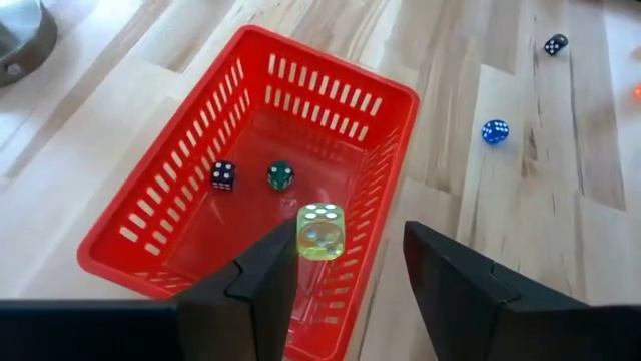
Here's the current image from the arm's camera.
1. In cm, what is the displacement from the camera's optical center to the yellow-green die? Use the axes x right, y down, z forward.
(-0.1, 1.4, 9.9)
